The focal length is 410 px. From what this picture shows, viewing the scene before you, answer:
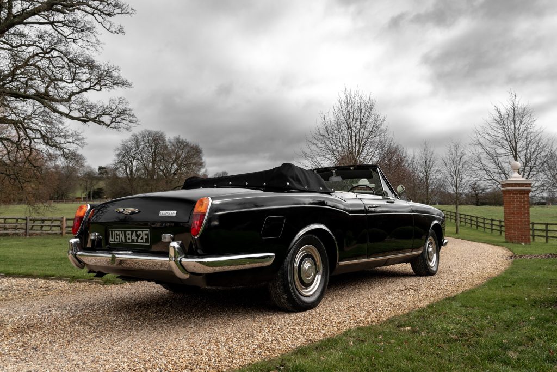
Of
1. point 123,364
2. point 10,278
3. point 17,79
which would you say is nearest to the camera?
point 123,364

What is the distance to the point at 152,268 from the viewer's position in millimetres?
3420

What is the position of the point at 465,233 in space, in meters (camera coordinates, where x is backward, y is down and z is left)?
(-24.16, 2.81, -11.08)

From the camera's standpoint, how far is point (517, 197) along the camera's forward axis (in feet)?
46.3

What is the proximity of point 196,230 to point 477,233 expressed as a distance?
958 inches

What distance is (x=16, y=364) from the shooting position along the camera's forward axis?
2926mm

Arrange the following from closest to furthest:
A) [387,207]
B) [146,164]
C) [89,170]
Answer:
1. [387,207]
2. [146,164]
3. [89,170]

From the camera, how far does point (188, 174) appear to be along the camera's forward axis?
42.8 meters

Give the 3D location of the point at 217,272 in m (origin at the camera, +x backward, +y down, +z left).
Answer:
(-3.33, 0.70, 0.50)

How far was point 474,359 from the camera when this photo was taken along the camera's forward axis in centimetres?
270

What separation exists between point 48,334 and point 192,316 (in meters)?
1.27

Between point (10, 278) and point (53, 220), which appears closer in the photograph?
point (10, 278)

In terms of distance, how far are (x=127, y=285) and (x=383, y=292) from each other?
379 cm

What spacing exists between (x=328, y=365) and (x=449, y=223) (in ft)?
114

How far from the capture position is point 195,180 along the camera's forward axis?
16.7ft

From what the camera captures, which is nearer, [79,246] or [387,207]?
[79,246]

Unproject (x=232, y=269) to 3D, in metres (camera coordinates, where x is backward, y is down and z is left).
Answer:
(-3.38, 0.69, 0.38)

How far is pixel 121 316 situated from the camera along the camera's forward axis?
4191mm

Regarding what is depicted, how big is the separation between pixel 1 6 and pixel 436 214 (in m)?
16.1

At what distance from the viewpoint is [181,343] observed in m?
3.21

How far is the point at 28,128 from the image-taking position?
15570 mm

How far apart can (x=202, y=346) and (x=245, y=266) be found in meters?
0.71

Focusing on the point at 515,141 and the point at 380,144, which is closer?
the point at 380,144
